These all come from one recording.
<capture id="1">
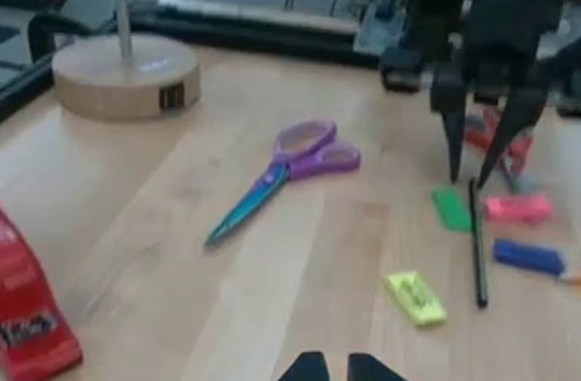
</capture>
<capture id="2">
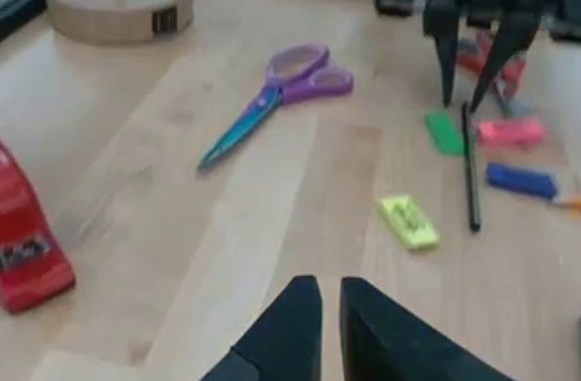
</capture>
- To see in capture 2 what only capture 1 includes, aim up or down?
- Up
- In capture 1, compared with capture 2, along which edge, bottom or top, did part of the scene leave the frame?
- Bottom
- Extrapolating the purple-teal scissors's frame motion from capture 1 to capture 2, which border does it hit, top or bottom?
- Top
